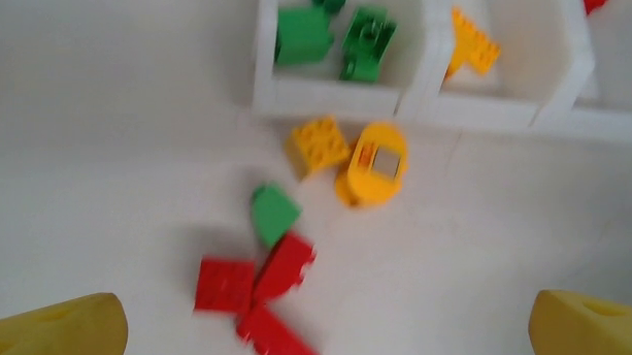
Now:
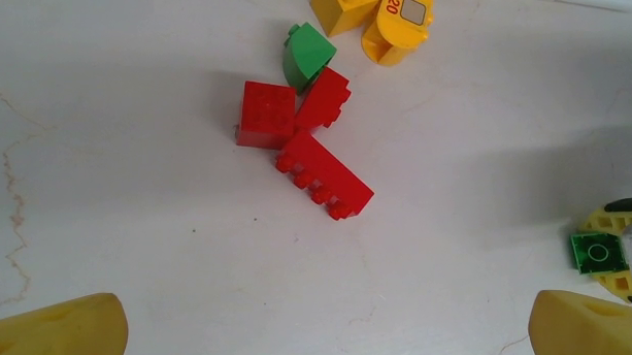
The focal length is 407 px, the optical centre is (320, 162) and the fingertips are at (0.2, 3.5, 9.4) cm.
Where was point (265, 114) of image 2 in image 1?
[220, 294]
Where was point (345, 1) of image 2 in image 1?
[312, 160]
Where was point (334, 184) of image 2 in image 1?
out of view
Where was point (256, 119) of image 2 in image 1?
[210, 300]
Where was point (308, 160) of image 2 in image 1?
[265, 336]
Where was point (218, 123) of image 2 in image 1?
[179, 284]
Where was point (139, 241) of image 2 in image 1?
out of view
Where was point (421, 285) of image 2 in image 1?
out of view
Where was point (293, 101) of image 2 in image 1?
[251, 274]
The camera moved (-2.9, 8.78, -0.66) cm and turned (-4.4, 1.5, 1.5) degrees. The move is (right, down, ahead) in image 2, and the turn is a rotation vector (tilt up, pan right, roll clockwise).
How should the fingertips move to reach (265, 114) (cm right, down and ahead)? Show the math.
In image 1: (220, 294)
Lens distortion: small
Corrected for the turn = (220, 294) rotated by (4.4, -1.5, -1.5) degrees = (214, 264)
Disparity in y = 264 - 114 = 150 px
Pixels from centre = 264 - 162 = 102 px
Depth = (focal length · move down - pixels from centre · move ahead) / disparity = (407 · 8.78 - 102 · (-0.66)) / 150 = (3573.46 - (-67.32)) / 150 = 3640.78 / 150 = 24.3 cm
Right of the camera = (x - centre x) · depth / focal length = (265 - 320) · 24.3 / 407 = -3.3 cm
Down from the camera = (y - centre y) · depth / focal length = (114 - 162) · 24.3 / 407 = -2.9 cm
From the fingertips = (right, down, depth) - fingertips = (-3.3, -2.9, 24.3) - (0.2, 3.5, 9.4) = (-3.5, -6.4, 14.9) cm
Between the fingers? no
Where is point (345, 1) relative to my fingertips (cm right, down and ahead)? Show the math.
In image 1: (312, 160)
Lens distortion: small
Corrected for the turn = (312, 160) rotated by (4.4, -1.5, -1.5) degrees = (301, 129)
Disparity in y = 129 - 1 = 128 px
Pixels from centre = 129 - 162 = -33 px
Depth = (focal length · move down - pixels from centre · move ahead) / disparity = (407 · 8.78 - (-33) · (-0.66)) / 128 = (3573.46 - 21.78) / 128 = 3551.68 / 128 = 27.7 cm
Right of the camera = (x - centre x) · depth / focal length = (345 - 320) · 27.7 / 407 = 1.7 cm
Down from the camera = (y - centre y) · depth / focal length = (1 - 162) · 27.7 / 407 = -11.0 cm
From the fingertips = (right, down, depth) - fingertips = (1.7, -11.0, 27.7) - (0.2, 3.5, 9.4) = (1.5, -14.5, 18.3) cm
Between the fingers? no
